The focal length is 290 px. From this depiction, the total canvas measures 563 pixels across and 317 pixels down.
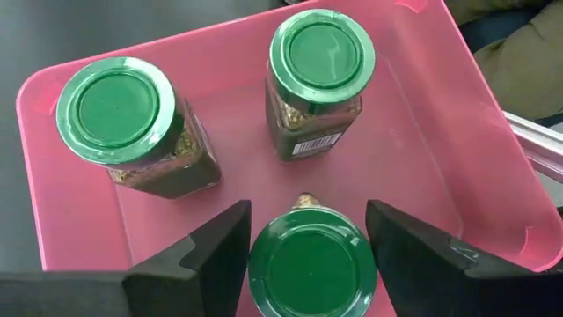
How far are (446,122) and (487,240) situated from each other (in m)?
0.088

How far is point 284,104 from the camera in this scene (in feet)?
0.415

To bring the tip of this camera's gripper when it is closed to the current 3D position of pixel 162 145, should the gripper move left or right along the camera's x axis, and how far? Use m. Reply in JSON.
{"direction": "left", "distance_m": 0.058}

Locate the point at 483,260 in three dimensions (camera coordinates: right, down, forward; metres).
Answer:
(0.044, 0.022, 0.062)

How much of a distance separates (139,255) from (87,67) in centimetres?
14.1

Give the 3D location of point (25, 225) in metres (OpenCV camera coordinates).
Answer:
(-0.189, 0.047, 0.205)

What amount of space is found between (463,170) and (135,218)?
244 mm

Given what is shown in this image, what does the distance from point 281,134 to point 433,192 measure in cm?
14.2

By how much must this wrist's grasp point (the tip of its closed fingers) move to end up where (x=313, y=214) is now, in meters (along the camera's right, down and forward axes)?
(0.000, -0.002, -0.016)

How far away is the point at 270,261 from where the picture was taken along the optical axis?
0.089m

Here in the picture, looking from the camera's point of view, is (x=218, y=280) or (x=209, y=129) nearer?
(x=218, y=280)

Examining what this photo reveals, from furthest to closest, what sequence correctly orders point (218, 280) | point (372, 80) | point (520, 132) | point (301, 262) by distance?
point (372, 80) → point (520, 132) → point (301, 262) → point (218, 280)

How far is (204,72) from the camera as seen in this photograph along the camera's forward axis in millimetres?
200

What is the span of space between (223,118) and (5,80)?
0.179 m

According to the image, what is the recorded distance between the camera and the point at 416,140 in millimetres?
231

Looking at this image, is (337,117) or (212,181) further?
(212,181)

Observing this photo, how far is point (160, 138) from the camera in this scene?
4.29 inches

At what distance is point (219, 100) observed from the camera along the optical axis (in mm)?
229

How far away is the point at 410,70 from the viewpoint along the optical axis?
228 mm

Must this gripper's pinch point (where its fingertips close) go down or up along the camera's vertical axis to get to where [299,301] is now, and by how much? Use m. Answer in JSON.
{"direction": "down", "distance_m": 0.024}

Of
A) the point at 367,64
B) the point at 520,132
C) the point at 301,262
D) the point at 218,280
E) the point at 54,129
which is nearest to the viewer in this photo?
the point at 218,280

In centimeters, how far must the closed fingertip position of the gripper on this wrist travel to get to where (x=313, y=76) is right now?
5.4

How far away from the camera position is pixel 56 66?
158mm

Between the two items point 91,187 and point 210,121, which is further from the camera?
point 210,121

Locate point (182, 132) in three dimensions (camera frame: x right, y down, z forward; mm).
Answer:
(-47, -13, 133)

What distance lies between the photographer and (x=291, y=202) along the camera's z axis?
0.216m

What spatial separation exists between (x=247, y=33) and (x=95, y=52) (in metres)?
0.148
